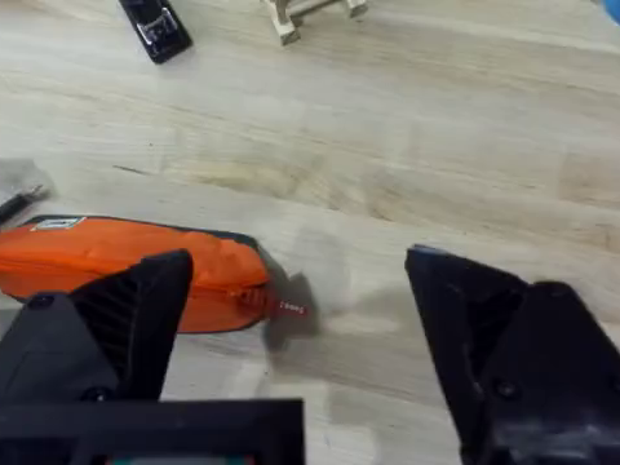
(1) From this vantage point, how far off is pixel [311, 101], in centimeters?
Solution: approximately 41.9 centimeters
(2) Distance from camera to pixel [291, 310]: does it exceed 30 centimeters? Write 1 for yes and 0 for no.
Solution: 1
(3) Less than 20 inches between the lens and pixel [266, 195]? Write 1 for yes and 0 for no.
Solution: 1
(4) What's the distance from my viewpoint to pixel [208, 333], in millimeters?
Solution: approximately 381 millimeters
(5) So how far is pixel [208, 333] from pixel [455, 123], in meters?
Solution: approximately 0.272 meters
